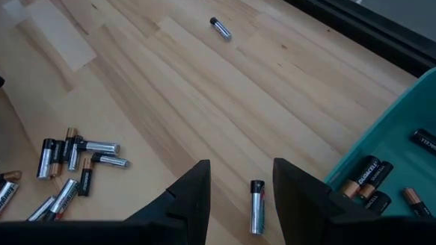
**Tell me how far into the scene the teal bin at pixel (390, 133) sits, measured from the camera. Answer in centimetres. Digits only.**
25

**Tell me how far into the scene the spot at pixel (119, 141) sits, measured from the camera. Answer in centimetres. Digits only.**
29

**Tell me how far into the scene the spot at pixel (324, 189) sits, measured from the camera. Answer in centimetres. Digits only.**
7

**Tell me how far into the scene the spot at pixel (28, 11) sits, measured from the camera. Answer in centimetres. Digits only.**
42

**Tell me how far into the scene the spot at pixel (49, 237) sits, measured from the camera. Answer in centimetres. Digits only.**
4

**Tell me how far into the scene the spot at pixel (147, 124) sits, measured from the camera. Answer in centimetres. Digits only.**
29

